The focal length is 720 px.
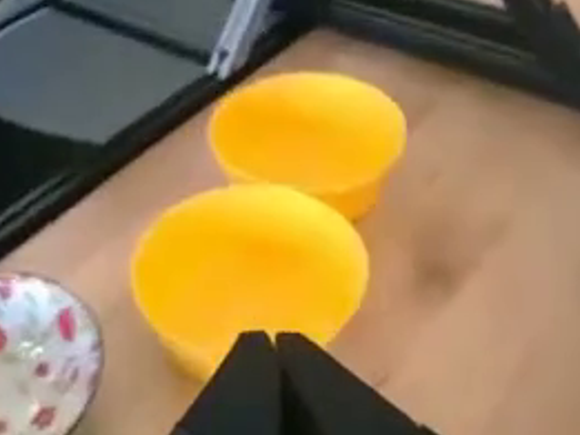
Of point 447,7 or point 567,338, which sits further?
point 447,7

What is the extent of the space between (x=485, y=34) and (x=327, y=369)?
1.840 feet

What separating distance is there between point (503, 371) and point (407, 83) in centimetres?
27.8

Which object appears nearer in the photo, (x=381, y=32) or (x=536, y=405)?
(x=536, y=405)

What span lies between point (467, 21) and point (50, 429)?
1.519ft

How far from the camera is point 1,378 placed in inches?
14.12

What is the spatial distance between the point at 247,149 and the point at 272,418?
1.405 feet

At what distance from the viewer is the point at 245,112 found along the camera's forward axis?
1.668 ft

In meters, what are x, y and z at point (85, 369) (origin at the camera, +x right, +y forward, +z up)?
(-0.096, 0.326, -0.071)

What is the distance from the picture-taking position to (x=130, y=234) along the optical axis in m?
0.458

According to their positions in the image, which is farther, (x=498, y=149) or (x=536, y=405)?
(x=498, y=149)

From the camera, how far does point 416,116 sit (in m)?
0.564

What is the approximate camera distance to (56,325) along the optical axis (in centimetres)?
34.6

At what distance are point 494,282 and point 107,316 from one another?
0.227 metres

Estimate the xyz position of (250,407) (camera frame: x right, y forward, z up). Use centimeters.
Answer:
(-0.4, 7.6, -2.0)

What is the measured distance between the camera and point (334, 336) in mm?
405

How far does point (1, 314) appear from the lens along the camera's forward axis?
0.363m

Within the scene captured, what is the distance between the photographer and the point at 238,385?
0.082 meters

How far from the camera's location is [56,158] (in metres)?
0.505

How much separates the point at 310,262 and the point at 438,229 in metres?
0.102

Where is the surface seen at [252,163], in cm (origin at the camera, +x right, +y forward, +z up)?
(-2.7, 49.2, 3.7)
